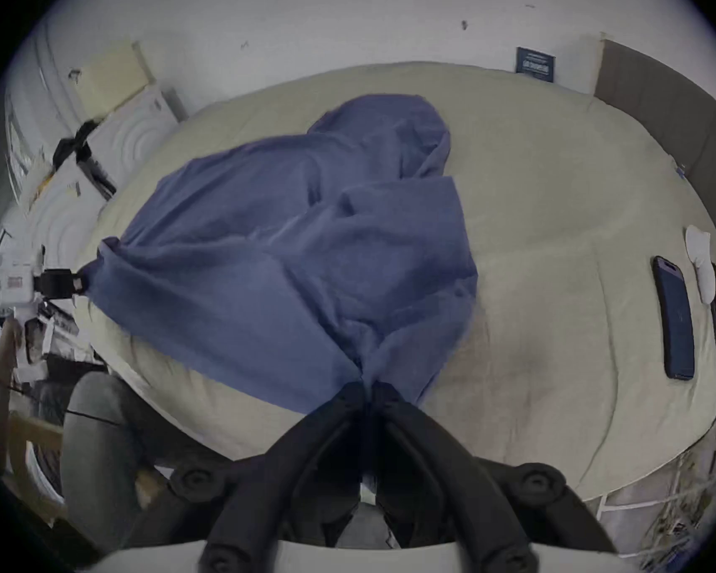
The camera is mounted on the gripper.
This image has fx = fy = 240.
What depth does the camera see the point at (569, 386) at, in centimeters? Format: JSON Answer: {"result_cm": 11.9}
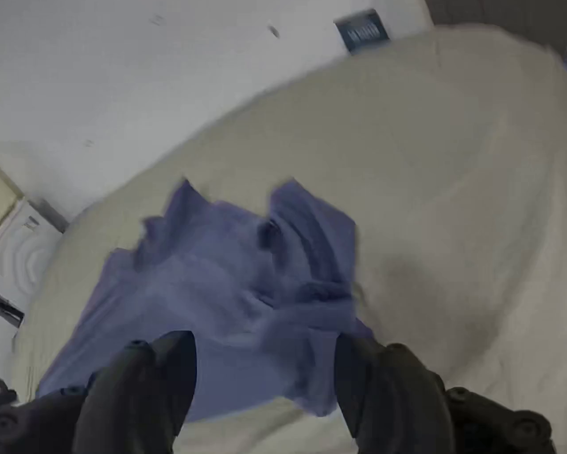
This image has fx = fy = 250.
What depth does the camera see the point at (180, 118) at, in centimeters? Format: JSON Answer: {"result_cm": 92.6}
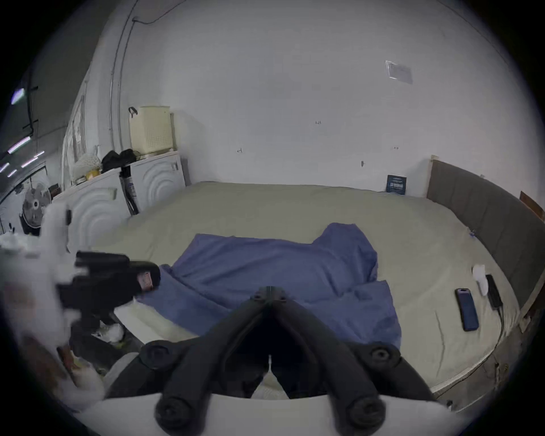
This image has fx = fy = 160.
What depth does the camera see the point at (201, 331) at, in centimeters? Format: JSON Answer: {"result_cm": 25.6}
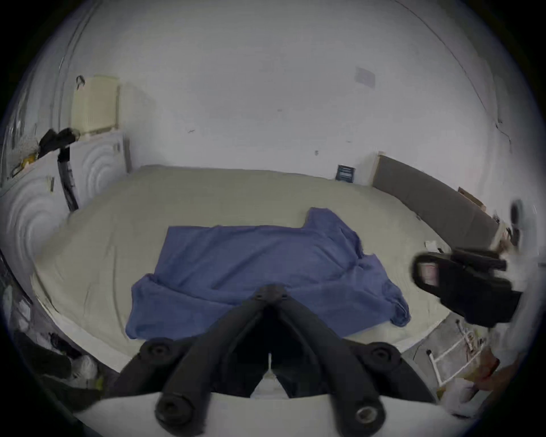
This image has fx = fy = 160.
What depth does the camera see the point at (156, 144) at, in centimeters? Format: JSON Answer: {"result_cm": 98.4}
